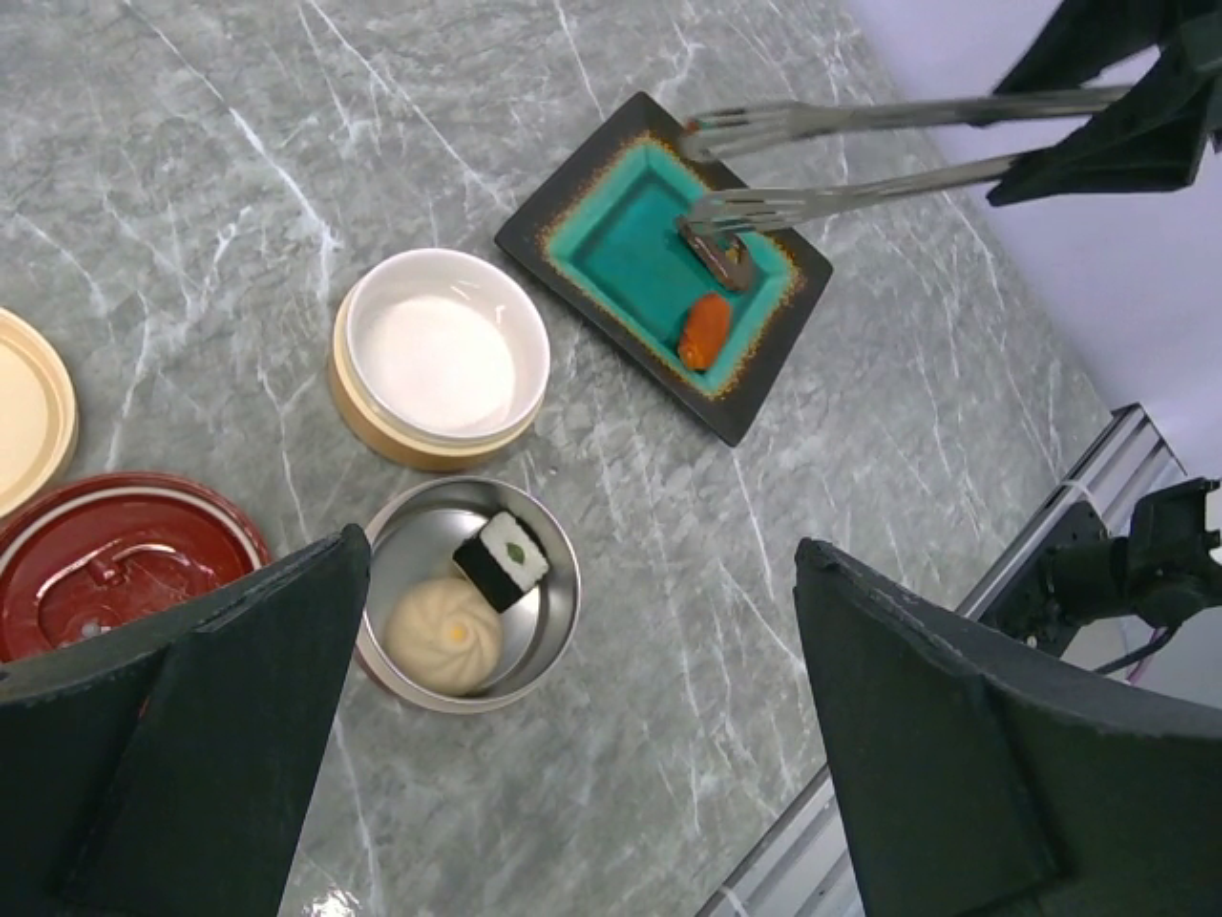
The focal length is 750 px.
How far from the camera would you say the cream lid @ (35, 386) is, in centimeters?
The cream lid @ (35, 386) sits about 34.2 centimeters away.
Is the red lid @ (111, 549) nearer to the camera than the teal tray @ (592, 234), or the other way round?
Looks like the red lid.
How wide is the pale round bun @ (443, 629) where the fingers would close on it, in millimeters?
Looks like 57 millimeters.
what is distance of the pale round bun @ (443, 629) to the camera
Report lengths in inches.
Roughly 14.0 inches from the viewpoint.
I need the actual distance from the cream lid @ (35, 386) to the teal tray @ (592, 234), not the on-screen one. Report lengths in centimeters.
The distance is about 32.9 centimeters.
